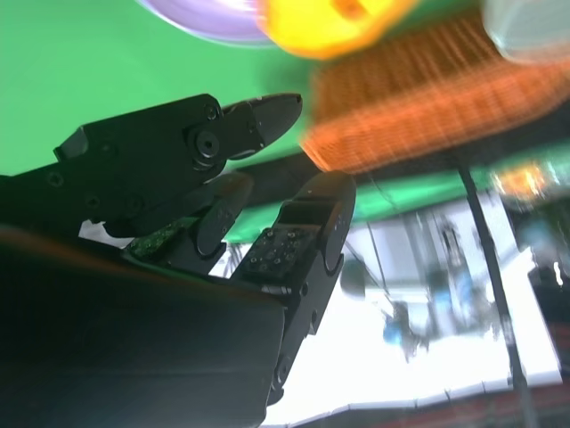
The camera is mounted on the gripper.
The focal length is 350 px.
3D distance between the spot at pixel (x=373, y=246) and the spot at pixel (x=237, y=30) = 69.8 inches
viewer distance to the spot at pixel (x=237, y=30) = 10.3 inches
the spot at pixel (x=451, y=189) camera range = 42.4 inches
distance from the spot at pixel (x=429, y=189) to the spot at pixel (x=400, y=161) = 6.5 inches
